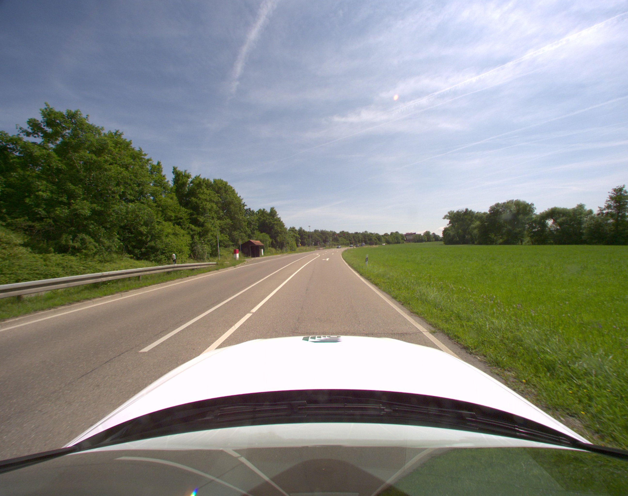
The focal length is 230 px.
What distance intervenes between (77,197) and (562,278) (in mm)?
22964

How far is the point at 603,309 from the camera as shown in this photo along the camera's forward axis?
4614 millimetres

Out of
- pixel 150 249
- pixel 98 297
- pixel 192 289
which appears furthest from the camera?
pixel 150 249

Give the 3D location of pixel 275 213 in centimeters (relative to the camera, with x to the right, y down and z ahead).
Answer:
(-1147, -888, 6319)

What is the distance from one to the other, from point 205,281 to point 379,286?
8.11 meters

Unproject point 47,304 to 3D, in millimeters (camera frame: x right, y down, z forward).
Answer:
(-6871, 1445, 5966)

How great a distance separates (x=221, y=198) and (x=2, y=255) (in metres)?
34.5

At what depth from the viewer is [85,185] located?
13.1 meters

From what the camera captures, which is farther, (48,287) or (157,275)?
(157,275)

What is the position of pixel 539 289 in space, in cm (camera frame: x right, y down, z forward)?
(601, 116, 638)

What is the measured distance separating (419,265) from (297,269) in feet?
27.7

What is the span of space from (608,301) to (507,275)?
4960 millimetres

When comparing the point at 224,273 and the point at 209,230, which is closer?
the point at 224,273

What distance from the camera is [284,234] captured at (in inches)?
2628

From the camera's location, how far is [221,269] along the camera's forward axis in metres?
16.5

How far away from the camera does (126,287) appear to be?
8.38 metres

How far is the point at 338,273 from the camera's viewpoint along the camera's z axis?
43.7ft

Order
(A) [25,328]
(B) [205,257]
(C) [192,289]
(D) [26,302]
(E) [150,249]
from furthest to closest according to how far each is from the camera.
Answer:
(B) [205,257], (E) [150,249], (C) [192,289], (D) [26,302], (A) [25,328]

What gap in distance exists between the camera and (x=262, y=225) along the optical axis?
62751 mm

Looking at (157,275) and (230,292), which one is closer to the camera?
(230,292)

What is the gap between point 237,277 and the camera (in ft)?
40.9

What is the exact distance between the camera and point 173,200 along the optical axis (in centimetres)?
2517

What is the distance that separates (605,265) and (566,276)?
200 inches
